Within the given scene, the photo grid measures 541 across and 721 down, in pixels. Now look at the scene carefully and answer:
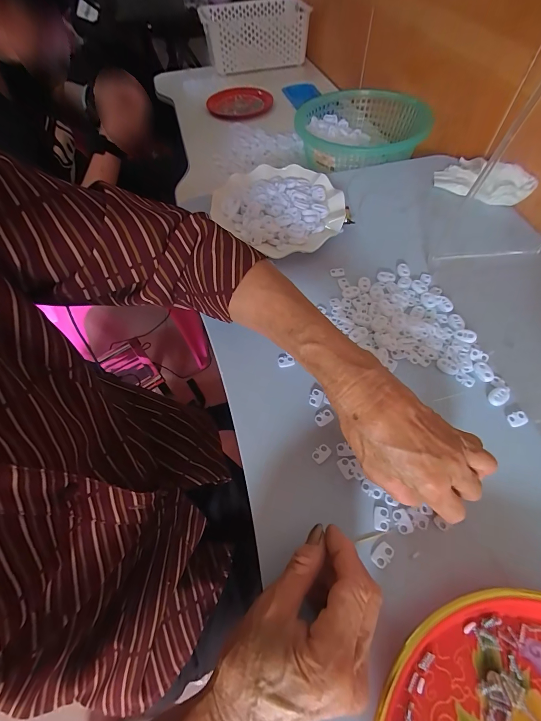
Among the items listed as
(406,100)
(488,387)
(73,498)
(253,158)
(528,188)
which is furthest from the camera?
(253,158)

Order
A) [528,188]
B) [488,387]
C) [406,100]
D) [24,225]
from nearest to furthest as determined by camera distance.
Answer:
[24,225]
[488,387]
[528,188]
[406,100]

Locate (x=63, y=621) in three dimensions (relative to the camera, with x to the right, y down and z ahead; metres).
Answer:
(-0.172, 0.217, 0.262)

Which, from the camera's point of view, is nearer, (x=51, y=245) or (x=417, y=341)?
(x=51, y=245)

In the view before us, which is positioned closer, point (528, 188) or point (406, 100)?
point (528, 188)

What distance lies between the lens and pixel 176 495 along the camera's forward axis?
0.39 meters

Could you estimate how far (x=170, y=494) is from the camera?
387 millimetres

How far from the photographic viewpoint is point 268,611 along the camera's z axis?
0.632 feet

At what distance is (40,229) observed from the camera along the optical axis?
208 mm

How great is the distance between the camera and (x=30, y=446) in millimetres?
227

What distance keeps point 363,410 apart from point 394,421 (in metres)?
0.02

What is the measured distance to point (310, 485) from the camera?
28.1 cm

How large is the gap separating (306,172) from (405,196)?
0.530ft

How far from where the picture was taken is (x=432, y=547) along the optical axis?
25.2 centimetres

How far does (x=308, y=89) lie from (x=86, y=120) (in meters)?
0.59

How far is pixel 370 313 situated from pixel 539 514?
0.767 ft

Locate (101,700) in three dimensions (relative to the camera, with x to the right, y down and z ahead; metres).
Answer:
(-0.166, 0.334, 0.309)

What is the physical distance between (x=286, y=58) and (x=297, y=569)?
133.8 cm

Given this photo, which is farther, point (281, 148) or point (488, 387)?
point (281, 148)

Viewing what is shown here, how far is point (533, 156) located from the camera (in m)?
0.41

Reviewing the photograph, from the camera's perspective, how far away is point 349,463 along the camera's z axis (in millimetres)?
285

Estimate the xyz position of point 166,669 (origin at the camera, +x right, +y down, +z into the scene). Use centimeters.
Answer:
(-10.4, 31.1, 31.6)

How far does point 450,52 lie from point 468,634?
3.409 feet
